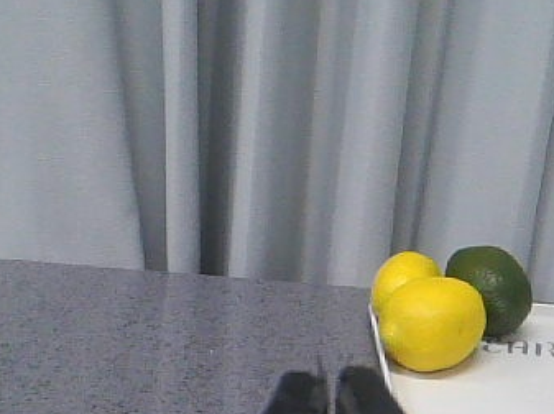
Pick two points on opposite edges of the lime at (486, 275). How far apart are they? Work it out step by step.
Physical span ~ 7.3 cm
Opposite edges: (468, 247), (518, 324)
Apparent span = sqrt((518 - 468)**2 + (324 - 247)**2) = 92 px
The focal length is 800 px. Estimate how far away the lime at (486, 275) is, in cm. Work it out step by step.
Depth = focal length * physical span / apparent span = 800 * 7.3 / 92 = 63.5 cm
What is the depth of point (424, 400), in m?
0.521
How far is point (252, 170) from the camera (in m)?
0.726
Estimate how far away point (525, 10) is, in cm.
67.4
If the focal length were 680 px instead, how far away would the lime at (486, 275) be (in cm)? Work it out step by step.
Depth = focal length * physical span / apparent span = 680 * 7.3 / 92 = 54.0 cm
